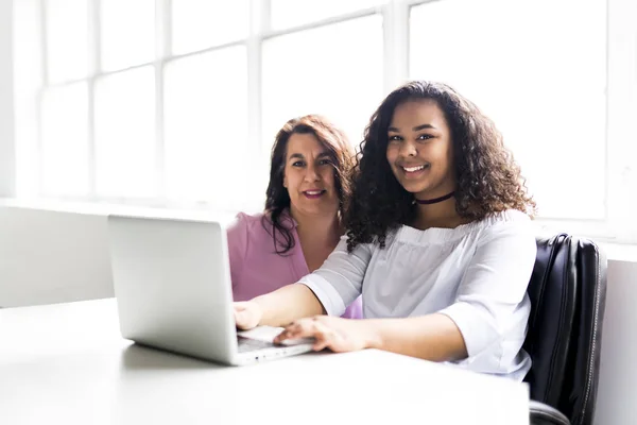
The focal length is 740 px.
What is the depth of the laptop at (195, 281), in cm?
137.7
